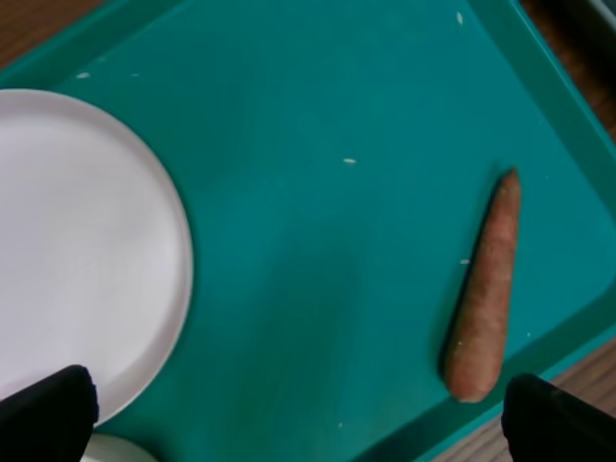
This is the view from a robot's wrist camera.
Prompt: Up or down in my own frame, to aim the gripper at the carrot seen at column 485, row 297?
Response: down

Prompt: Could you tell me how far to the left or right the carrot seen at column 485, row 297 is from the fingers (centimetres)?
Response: right 9.6 cm

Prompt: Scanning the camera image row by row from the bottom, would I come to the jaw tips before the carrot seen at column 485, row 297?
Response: yes

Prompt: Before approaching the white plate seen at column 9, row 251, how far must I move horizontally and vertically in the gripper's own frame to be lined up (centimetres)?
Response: left 16.4 cm; down 4.0 cm

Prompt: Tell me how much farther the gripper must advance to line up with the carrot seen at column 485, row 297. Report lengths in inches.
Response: ~4.5 in

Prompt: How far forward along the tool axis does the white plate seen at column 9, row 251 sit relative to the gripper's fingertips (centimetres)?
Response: ~14.2 cm

